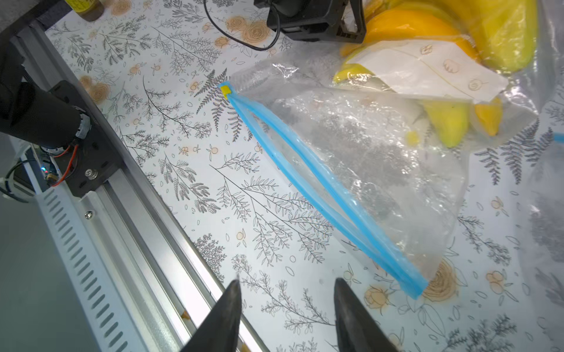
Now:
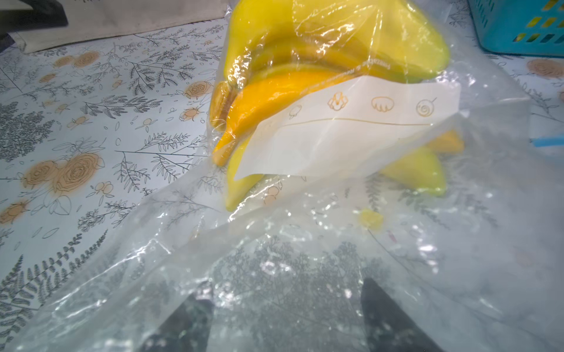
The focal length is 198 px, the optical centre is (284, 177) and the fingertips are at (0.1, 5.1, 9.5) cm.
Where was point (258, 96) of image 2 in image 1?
[394, 21]
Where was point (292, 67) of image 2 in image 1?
[430, 8]
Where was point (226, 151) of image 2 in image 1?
[351, 50]
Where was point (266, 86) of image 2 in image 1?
[405, 16]
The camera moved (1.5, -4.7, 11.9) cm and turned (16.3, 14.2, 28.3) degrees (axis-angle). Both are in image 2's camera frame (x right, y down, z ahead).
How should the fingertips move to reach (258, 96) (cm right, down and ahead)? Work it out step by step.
In image 1: (394, 21)
Lens distortion: small, but non-square pixels can throw off triangulation
Depth by eye ≈ 15.6 cm
Right of the camera ≈ -2.0 cm
Down from the camera ≈ -6.0 cm
Offset = (right, down, depth) - fingertips = (-2.0, -6.0, 15.6) - (0.1, 5.1, 9.5) = (-2.1, -11.1, 6.1) cm
Would closing now pinch that exact spot? no
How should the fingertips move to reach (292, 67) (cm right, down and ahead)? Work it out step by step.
In image 1: (430, 8)
Lens distortion: small, but non-square pixels can throw off triangulation
Depth by eye ≈ 16.5 cm
Right of the camera ≈ 0.7 cm
Down from the camera ≈ -8.6 cm
Offset = (right, down, depth) - fingertips = (0.7, -8.6, 16.5) - (0.1, 5.1, 9.5) = (0.6, -13.7, 7.0) cm
Would closing now pinch that exact spot? no
